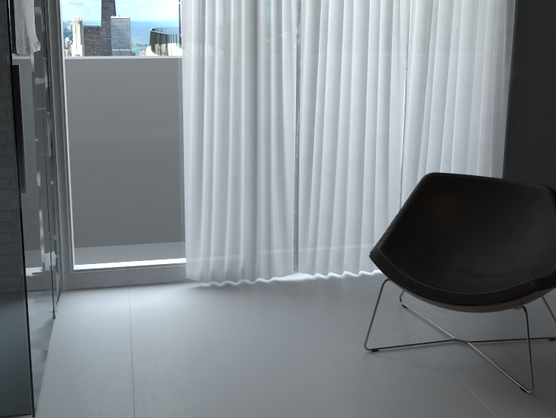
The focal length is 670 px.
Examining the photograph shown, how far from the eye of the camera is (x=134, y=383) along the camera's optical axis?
2.69 m

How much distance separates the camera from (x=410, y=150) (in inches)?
148

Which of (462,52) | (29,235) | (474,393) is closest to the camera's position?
(29,235)

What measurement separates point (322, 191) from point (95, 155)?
4.12 ft

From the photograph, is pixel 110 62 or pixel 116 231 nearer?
pixel 110 62

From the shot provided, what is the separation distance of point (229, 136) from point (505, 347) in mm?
1658

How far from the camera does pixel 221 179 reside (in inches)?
139

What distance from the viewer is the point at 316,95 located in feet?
11.7

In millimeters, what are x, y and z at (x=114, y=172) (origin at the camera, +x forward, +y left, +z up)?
(3516, 876, 195)

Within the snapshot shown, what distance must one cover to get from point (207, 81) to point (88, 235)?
1.05 metres

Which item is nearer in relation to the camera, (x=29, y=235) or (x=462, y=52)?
(x=29, y=235)

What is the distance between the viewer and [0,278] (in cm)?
228

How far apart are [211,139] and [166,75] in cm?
42

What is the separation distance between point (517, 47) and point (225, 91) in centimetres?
165

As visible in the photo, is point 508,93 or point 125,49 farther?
point 508,93

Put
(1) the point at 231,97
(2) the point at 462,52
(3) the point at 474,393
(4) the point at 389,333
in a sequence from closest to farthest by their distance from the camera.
(3) the point at 474,393, (4) the point at 389,333, (1) the point at 231,97, (2) the point at 462,52

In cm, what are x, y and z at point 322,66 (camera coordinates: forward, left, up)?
(350, -24, 75)

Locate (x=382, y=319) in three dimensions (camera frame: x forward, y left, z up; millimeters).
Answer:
(3309, -502, -530)

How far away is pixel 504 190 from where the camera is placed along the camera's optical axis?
3195 mm

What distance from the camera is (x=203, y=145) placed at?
3441 mm

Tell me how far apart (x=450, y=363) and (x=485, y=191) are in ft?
2.77

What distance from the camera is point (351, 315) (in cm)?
334

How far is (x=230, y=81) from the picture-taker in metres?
3.41
